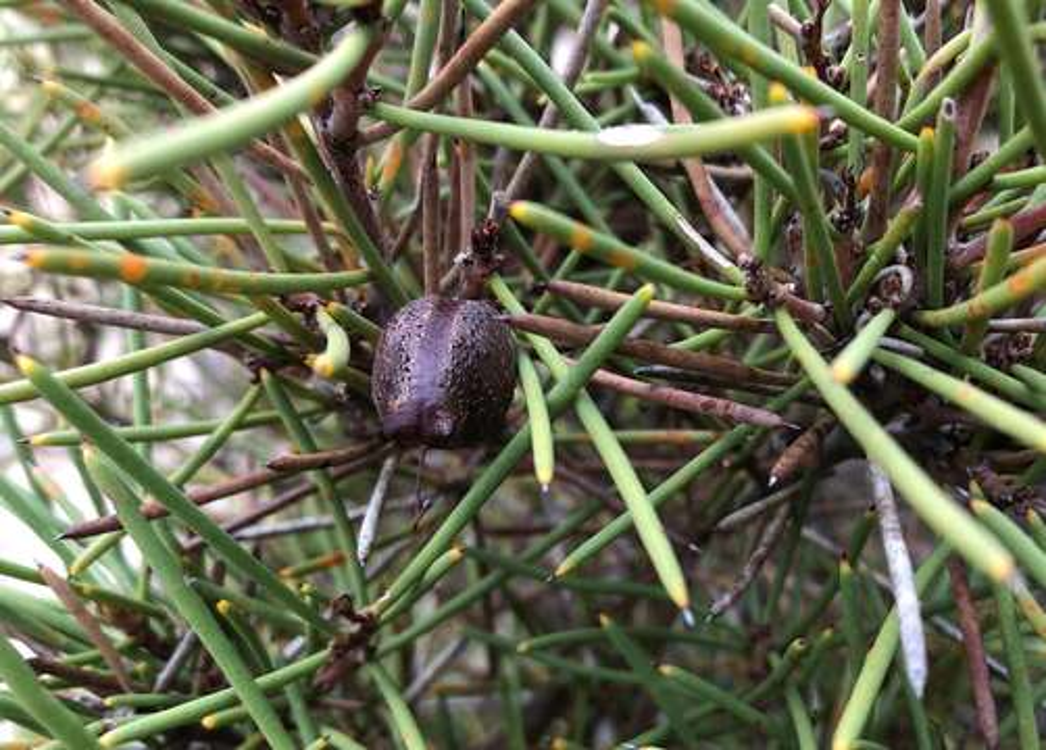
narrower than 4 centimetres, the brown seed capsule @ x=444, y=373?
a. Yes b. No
a.
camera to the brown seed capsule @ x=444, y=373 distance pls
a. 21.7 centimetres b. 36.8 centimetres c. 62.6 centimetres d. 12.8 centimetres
a.
